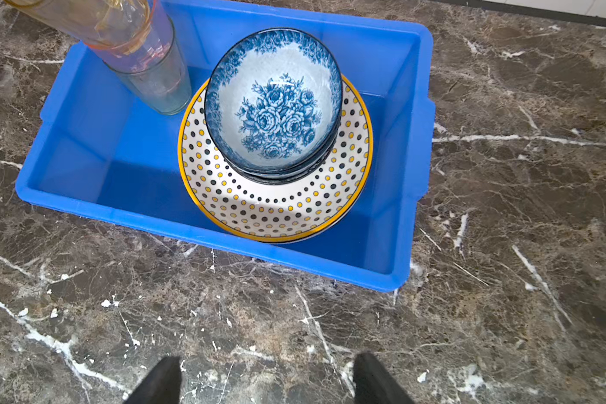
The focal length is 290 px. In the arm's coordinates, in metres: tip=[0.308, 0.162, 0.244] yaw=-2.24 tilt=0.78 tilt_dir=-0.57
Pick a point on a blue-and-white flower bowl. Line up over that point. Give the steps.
Blue-and-white flower bowl: pixel (274, 87)
Spot straight below the gripper: (286, 323)
Offset right in the picture ≈ -0.003 m
Offset up in the picture ≈ 0.210 m
Picture right, in the arm's axes = (cos(yaw), sin(yaw)) = (cos(-2.24), sin(-2.24)) = (-0.620, -0.784)
Picture up, in the arm's axes = (-sin(yaw), cos(yaw)) = (0.784, -0.620)
Move = offset right · picture right + offset up · picture up = -0.003 · (-0.620, -0.784) + 0.210 · (0.784, -0.620) = (0.167, -0.128) m
Goal = tip + move = (0.308, 0.162) + (0.167, -0.128) = (0.475, 0.034) m
Distance to move = √(0.167² + (-0.128)²) = 0.210 m
Lined up already (within 0.02 m)? 0.210 ≥ 0.02, so no
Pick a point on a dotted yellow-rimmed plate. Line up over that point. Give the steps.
Dotted yellow-rimmed plate: pixel (283, 213)
Spot straight below the gripper: (286, 323)
Offset right in the picture ≈ 0.001 m
Offset up in the picture ≈ 0.105 m
Picture right, in the arm's axes = (cos(yaw), sin(yaw)) = (cos(-2.24), sin(-2.24)) = (-0.620, -0.784)
Picture up, in the arm's axes = (-sin(yaw), cos(yaw)) = (0.784, -0.620)
Move = offset right · picture right + offset up · picture up = 0.001 · (-0.620, -0.784) + 0.105 · (0.784, -0.620) = (0.082, -0.066) m
Goal = tip + move = (0.308, 0.162) + (0.082, -0.066) = (0.390, 0.096) m
Distance to move = √(0.082² + (-0.066)²) = 0.105 m
Lined up already (within 0.02 m)? 0.105 ≥ 0.02, so no
